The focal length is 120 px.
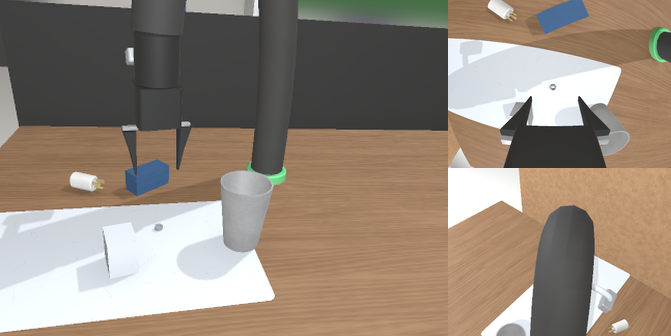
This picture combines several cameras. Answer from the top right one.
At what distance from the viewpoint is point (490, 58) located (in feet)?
0.80

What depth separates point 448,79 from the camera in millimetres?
261

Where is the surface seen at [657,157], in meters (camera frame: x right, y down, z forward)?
(0.645, 0.476, 0.513)

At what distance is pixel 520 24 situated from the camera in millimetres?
219

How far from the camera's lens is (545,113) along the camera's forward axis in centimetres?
31.0

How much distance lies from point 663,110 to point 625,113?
18.7 centimetres

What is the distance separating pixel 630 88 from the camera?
0.29 m

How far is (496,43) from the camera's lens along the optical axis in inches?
9.13

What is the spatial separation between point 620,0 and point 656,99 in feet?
1.03

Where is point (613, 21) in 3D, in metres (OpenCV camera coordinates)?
(0.116, -0.131, 0.218)

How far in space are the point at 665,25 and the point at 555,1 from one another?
28.8cm

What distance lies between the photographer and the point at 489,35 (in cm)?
22.3

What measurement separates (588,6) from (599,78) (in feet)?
0.52

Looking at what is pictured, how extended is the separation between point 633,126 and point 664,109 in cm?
14.6

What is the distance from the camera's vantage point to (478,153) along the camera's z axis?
0.42 metres

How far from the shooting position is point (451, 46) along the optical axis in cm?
22.3

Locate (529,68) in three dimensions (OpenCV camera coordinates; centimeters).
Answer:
(-6.4, -3.4, 25.8)
